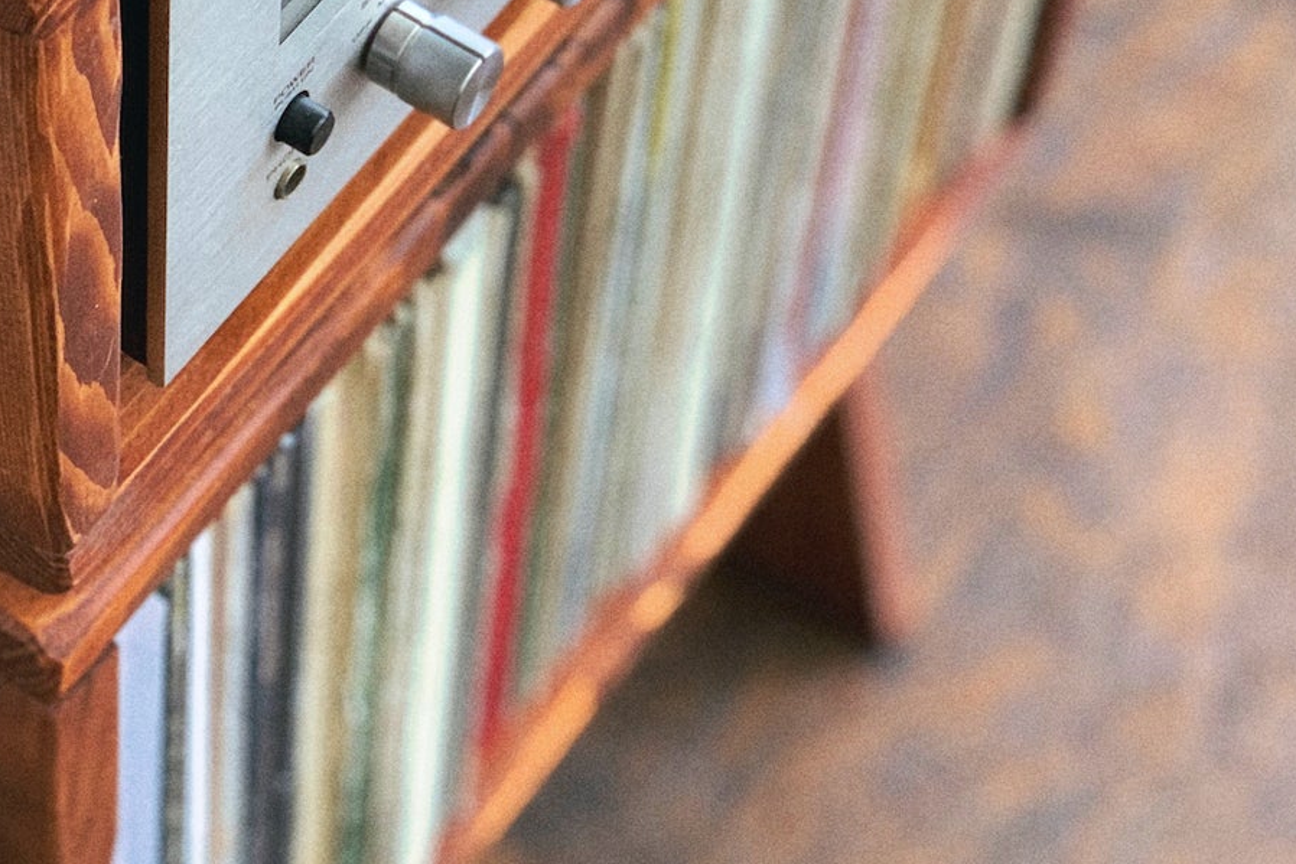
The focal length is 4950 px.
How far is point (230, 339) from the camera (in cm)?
133.5
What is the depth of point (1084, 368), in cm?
235.2
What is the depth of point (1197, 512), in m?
2.287
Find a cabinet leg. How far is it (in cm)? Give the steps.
Pixel: (836, 527)
Opposite edges: (836, 625), (855, 384)
Size in the image = √((855 - 836)² + (625 - 384)²) = 242 px
Real size ≈ 10.7 cm
Distance = focal length × real size / size in the image = 4950 × 10.7 / 242 = 218.9 cm
